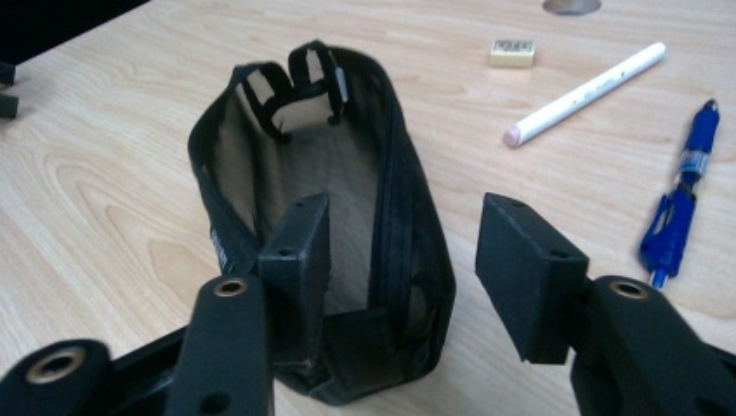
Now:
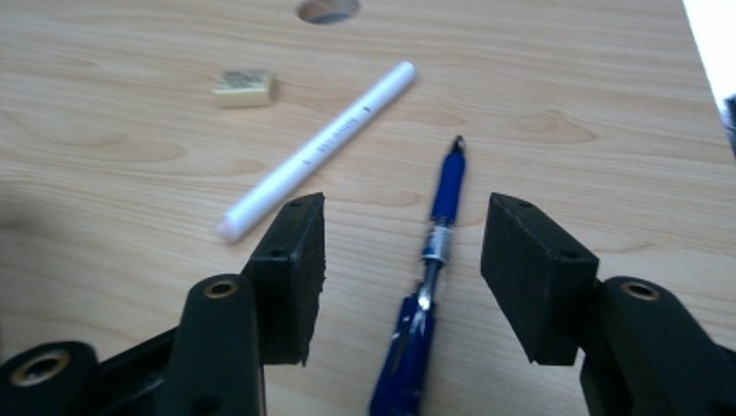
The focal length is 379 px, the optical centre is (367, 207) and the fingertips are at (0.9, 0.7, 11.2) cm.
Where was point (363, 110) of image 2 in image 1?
[620, 74]
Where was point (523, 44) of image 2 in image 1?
out of view
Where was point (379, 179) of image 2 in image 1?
[631, 124]
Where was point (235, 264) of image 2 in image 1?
[516, 159]
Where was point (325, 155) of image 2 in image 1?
[586, 101]
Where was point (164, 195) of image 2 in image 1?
[455, 113]
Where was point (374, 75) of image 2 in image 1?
[619, 54]
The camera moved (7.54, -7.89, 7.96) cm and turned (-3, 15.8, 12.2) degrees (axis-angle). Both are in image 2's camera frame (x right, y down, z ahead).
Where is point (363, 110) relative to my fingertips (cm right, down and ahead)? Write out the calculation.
Same point in image 1: (620, 74)
Lens distortion: small
Without the rotation = (620, 74) rotated by (3, -15.8, -12.2) degrees = (463, 33)
Shift in x = 463 − 363 = 100 px
Pixels from centre = 463 − 367 = 96 px
Depth = (focal length × move right − pixels from centre × move ahead) ÷ shift = (379 × 7.54 − 96 × 7.96) ÷ 100 = (2857.66 − 764.16) ÷ 100 = 2093.5 ÷ 100 = 20.9 cm
Right of the camera = (x − centre x) × depth ÷ focal length = (363 − 367) × 20.9 ÷ 379 = -0.2 cm
Down from the camera = (y − centre y) × depth ÷ focal length = (110 − 207) × 20.9 ÷ 379 = -5.3 cm
Offset = (right, down, depth) − fingertips = (-0.2, -5.3, 20.9) − (0.9, 0.7, 11.2) = (-1.1, -6.0, 9.7) cm
If I closed now, would that point be between the fingertips? no
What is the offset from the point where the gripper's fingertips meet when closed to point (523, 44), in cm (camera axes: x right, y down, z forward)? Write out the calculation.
Same point in image 1: out of view, so can't triangulate
Depth ≈ 24.8 cm
Right of the camera ≈ 10.3 cm
Down from the camera ≈ -10.8 cm
Offset = (right, down, depth) − fingertips = (10.3, -10.8, 24.8) − (0.9, 0.7, 11.2) = (9.4, -11.5, 13.6) cm
If I closed now, would that point be between the fingertips? no
